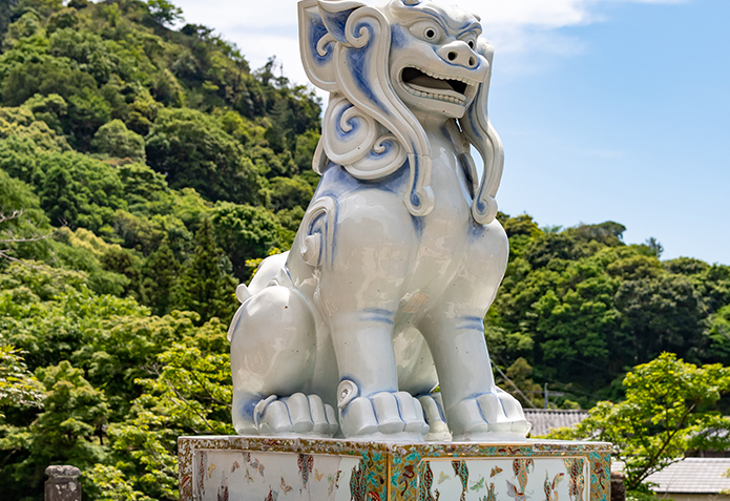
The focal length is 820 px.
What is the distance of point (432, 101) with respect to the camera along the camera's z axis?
3.31 m

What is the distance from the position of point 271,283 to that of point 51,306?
17.3 m

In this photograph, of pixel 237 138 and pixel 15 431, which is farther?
pixel 237 138

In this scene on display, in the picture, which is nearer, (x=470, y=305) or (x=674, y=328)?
(x=470, y=305)

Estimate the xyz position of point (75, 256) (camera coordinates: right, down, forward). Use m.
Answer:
(-10.56, 0.23, 30.03)

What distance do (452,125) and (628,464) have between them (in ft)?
32.8

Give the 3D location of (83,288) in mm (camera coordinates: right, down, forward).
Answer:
(-7321, 982, 21433)

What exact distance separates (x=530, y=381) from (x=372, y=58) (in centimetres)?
3311

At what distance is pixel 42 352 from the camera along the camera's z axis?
1707cm

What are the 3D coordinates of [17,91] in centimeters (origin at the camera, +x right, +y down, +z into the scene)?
(-2191, -1000, 5189)

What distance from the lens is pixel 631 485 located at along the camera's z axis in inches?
482

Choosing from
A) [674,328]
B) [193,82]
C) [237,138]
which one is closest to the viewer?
[674,328]

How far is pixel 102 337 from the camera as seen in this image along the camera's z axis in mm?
16510

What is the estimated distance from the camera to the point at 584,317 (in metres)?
37.1

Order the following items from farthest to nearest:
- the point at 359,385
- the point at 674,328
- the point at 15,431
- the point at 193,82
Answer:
the point at 193,82 > the point at 674,328 > the point at 15,431 > the point at 359,385

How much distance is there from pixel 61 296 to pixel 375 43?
63.0ft

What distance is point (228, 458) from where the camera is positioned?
3.60 m

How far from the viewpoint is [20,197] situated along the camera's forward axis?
2780 cm

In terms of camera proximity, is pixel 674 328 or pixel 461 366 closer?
pixel 461 366

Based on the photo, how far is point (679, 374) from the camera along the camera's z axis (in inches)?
465

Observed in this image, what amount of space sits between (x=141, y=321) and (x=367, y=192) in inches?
513

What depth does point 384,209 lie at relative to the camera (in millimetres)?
3126

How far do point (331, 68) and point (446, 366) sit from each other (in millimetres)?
1327
